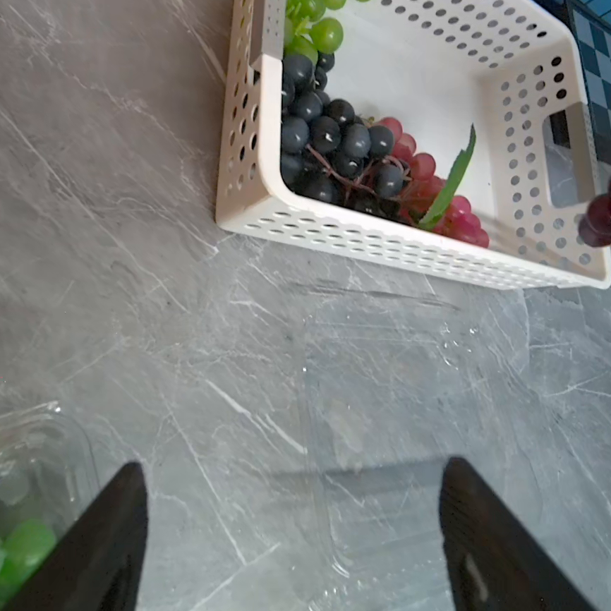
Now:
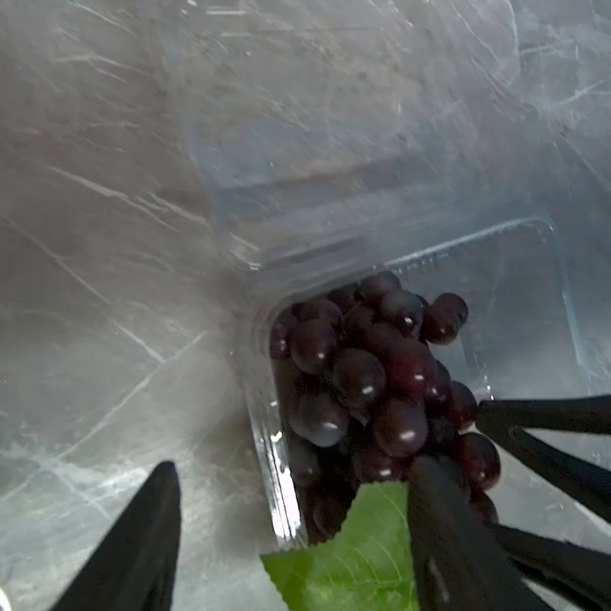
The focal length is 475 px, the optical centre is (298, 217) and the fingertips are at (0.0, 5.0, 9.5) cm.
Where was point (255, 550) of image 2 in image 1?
out of view
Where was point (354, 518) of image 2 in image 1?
out of view
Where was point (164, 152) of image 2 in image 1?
[281, 383]
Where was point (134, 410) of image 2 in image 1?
[216, 605]
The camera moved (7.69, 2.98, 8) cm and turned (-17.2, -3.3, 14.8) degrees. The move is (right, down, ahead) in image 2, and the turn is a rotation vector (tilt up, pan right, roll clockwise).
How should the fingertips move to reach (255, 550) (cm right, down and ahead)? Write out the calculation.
In image 1: out of view, so can't triangulate
Depth ≈ 20.5 cm
Right of the camera ≈ -1.9 cm
Down from the camera ≈ 13.5 cm
From the fingertips = (right, down, depth) - fingertips = (-1.9, 13.5, 20.5) - (0.0, 5.0, 9.5) = (-1.9, 8.5, 11.0) cm
Between the fingers? no
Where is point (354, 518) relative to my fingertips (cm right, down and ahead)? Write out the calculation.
In image 1: out of view, so can't triangulate
Depth ≈ 15.9 cm
Right of the camera ≈ 1.9 cm
Down from the camera ≈ 9.5 cm
From the fingertips = (right, down, depth) - fingertips = (1.9, 9.5, 15.9) - (0.0, 5.0, 9.5) = (1.9, 4.5, 6.4) cm
Between the fingers? no
